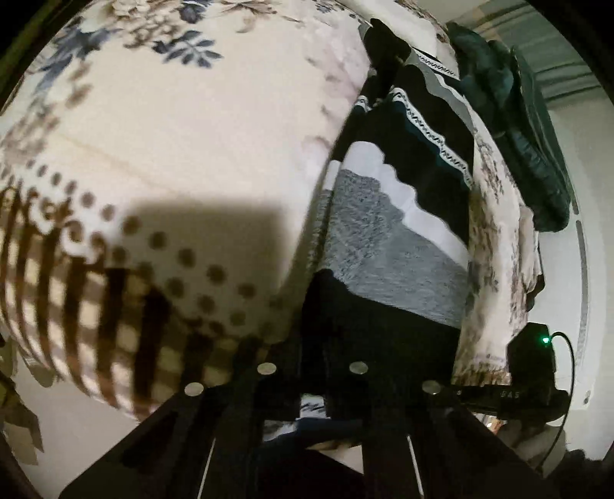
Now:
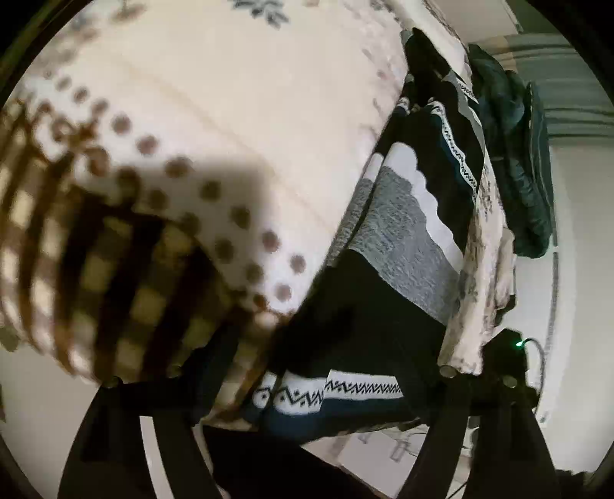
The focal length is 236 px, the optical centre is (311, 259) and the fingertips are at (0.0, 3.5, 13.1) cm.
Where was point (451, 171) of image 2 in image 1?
[432, 159]
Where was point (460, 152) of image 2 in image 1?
[438, 136]
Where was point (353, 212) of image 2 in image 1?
[313, 230]
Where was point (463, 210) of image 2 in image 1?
[456, 196]
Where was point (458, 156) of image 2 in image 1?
[436, 141]
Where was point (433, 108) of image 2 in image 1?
[394, 96]
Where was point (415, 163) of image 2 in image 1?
[381, 158]
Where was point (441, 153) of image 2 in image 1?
[414, 142]
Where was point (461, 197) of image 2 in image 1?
[449, 183]
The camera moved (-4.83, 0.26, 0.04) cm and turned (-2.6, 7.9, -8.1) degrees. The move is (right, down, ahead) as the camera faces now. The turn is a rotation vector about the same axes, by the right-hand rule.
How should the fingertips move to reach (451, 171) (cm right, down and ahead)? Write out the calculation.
Same point in image 1: (432, 159)
Lens distortion: too large to triangulate
Depth ≈ 21.1 cm
Right of the camera ≈ 15.2 cm
Down from the camera ≈ -9.5 cm
Offset = (right, down, depth) − fingertips = (15.2, -9.5, 21.1) − (0.0, 3.5, 13.1) = (15.2, -13.0, 8.0) cm
Between the fingers? no
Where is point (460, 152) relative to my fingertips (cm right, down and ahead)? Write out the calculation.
Same point in image 1: (438, 136)
Lens distortion: too large to triangulate
Depth ≈ 22.7 cm
Right of the camera ≈ 18.4 cm
Down from the camera ≈ -13.2 cm
Offset = (right, down, depth) − fingertips = (18.4, -13.2, 22.7) − (0.0, 3.5, 13.1) = (18.4, -16.7, 9.6) cm
Between the fingers? no
